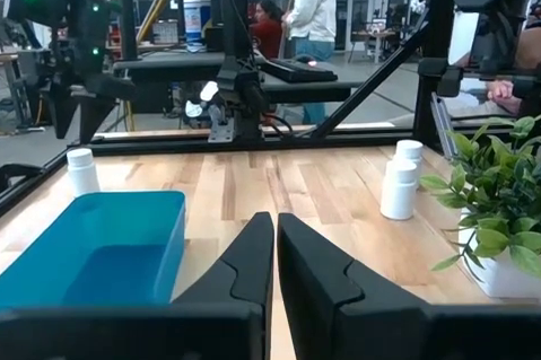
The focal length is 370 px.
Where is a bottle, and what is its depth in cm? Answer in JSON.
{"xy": [400, 176], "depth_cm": 48.3}
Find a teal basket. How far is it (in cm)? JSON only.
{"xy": [101, 261], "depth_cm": 43.4}
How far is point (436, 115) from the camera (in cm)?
73.3
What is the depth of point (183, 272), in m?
0.417
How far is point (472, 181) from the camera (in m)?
0.352
